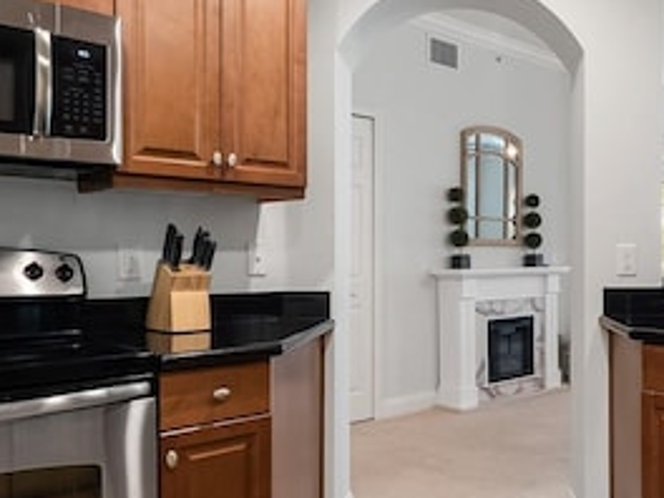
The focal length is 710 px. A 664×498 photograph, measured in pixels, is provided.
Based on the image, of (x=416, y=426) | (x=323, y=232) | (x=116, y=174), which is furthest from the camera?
(x=416, y=426)

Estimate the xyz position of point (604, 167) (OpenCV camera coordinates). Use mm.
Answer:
(1093, -331, 2683)

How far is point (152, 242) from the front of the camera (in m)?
2.70

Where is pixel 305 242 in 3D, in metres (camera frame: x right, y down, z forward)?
(-0.07, -0.02, 2.92)

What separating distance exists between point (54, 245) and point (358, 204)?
113 inches

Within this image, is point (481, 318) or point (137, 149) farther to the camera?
point (481, 318)

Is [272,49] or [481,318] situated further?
[481,318]

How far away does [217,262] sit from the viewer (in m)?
2.84

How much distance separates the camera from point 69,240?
2.54 metres

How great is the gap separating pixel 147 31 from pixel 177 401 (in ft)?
3.66

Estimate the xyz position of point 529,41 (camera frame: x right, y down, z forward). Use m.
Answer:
(1.67, -1.74, 5.80)

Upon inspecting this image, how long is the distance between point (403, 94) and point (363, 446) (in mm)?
2536

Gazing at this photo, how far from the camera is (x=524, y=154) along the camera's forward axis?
19.9ft

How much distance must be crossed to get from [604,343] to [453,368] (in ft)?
9.15

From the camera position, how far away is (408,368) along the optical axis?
5.34 m

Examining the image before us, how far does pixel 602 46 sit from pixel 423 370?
3266 mm

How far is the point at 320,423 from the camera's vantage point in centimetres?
280

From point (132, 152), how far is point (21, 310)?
0.55 meters

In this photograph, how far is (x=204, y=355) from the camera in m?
1.98

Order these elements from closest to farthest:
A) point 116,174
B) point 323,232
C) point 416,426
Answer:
point 116,174 < point 323,232 < point 416,426

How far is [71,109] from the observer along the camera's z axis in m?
2.19

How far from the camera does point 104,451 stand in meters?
1.84

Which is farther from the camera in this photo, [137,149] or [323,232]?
[323,232]
